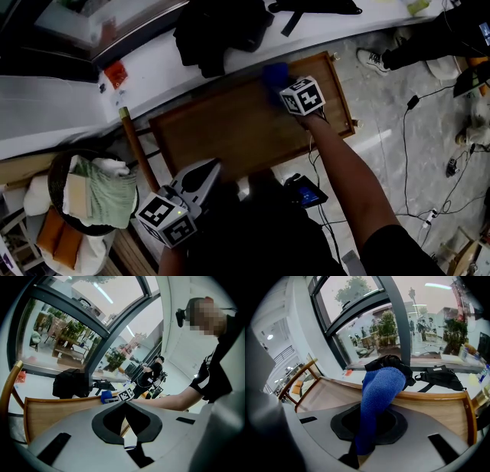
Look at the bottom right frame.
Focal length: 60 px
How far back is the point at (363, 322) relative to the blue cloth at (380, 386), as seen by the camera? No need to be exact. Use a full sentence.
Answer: Subtracting the depth of the blue cloth at (380, 386) from that of the point at (363, 322) gives 375 mm.
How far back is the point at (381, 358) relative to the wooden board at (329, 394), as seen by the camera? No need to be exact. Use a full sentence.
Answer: Subtracting the depth of the wooden board at (329, 394) from that of the point at (381, 358) gives 305 mm.
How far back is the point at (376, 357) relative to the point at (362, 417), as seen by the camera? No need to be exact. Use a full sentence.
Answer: Subtracting the depth of the point at (362, 417) from that of the point at (376, 357) gives 602 mm.
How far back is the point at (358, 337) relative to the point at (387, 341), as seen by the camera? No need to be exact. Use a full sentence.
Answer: Subtracting the depth of the point at (387, 341) from that of the point at (358, 337) gives 107 mm.
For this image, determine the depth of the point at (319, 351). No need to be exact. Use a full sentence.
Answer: The point at (319, 351) has a depth from the camera of 595 mm.
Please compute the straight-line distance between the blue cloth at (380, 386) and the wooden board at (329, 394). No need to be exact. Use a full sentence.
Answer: The distance of the blue cloth at (380, 386) from the wooden board at (329, 394) is about 199 mm.
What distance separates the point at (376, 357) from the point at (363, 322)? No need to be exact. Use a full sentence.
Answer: The actual distance between the point at (376, 357) and the point at (363, 322) is close to 401 mm.
